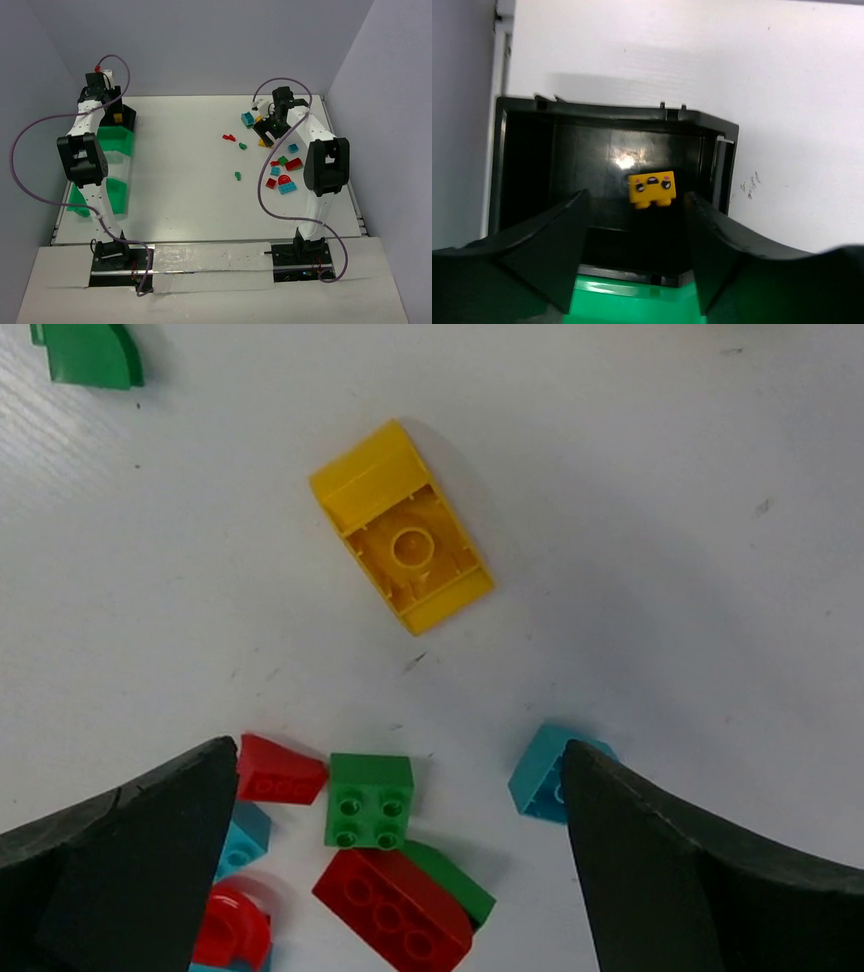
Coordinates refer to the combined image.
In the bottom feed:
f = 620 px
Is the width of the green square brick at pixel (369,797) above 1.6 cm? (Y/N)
Y

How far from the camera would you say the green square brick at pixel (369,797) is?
I'd say 22.9 cm.

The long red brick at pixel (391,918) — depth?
Roughly 24.6 cm.

